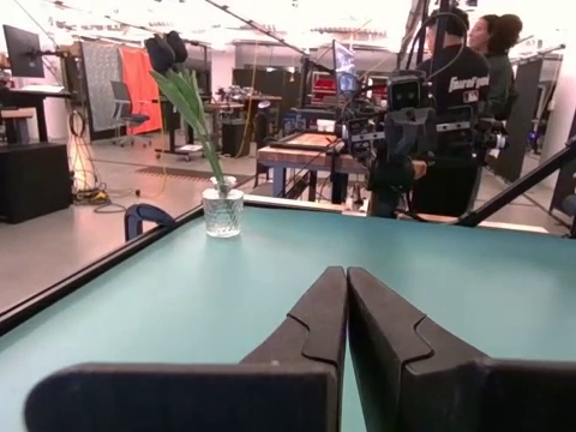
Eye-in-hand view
the point at [269, 131] range from camera: 4.629 m
real distance the point at [527, 257] to the point at [48, 227]: 3.354 m
the point at [363, 226] depth from viewpoint: 0.756 m
